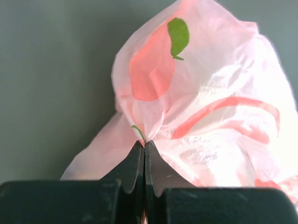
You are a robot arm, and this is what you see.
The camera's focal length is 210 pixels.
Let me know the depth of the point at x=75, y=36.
21.8 cm

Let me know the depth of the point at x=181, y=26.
17.1 cm

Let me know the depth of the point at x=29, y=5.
19.2 cm

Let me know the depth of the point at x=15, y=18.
18.8 cm

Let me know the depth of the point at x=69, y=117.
23.2 cm

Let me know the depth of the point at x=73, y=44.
21.9 cm

